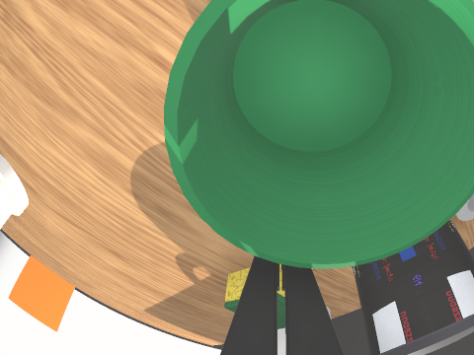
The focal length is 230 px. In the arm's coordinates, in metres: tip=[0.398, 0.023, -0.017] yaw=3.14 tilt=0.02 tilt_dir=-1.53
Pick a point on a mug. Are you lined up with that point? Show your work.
Mug: pixel (333, 123)
Where the gripper would land: (278, 169)
Offset right in the picture ≈ 0.030 m
Offset up in the picture ≈ 0.032 m
Picture right, in the arm's axes = (cos(yaw), sin(yaw)) = (cos(3.14), sin(3.14)) = (-1.000, 0.002)
Picture up, in the arm's axes = (-sin(yaw), cos(yaw)) = (-0.002, -1.000)
Move = offset right × picture right + offset up × picture up = 0.030 × (-1.000, 0.002) + 0.032 × (-0.002, -1.000) = (-0.030, -0.032) m
New position = tip + move = (0.398, 0.023) + (-0.030, -0.032) = (0.368, -0.009) m
Length of the move = √((-0.030)² + (-0.032)²) = 0.044 m
Lined up (within 0.02 m)? 0.044 ≥ 0.02, so no
